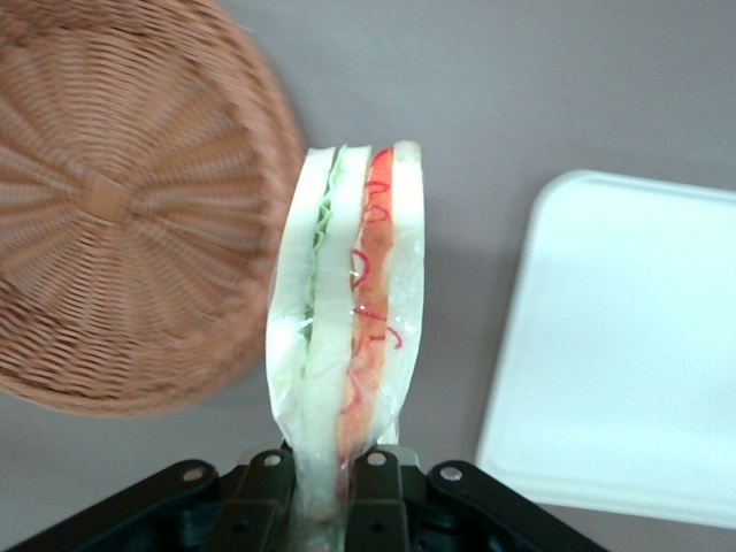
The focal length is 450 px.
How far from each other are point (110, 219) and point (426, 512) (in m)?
0.303

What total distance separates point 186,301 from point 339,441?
249mm

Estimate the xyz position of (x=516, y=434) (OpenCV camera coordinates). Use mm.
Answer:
(119, 124, 363)

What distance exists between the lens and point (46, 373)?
12.37 inches

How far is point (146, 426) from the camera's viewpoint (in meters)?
0.370

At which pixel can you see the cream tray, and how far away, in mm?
(627, 346), 342 mm

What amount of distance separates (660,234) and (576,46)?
14.4cm

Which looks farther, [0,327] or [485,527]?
[0,327]

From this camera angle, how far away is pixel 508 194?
316 millimetres

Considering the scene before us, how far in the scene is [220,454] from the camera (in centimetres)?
37.6

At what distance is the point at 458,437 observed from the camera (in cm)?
36.7

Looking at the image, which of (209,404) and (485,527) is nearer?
(485,527)

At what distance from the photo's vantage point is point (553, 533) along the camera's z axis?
89 mm

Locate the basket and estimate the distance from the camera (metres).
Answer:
(115, 220), 0.314 metres

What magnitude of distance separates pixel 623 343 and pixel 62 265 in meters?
0.425

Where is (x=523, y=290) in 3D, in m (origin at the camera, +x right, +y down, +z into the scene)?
(0.114, 0.006, 0.332)

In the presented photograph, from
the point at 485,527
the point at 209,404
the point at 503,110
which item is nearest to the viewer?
the point at 485,527

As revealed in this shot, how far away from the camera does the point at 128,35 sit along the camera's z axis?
0.931ft

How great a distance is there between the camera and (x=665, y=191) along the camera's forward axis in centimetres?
31.1

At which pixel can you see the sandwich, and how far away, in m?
[351, 311], 0.128 m
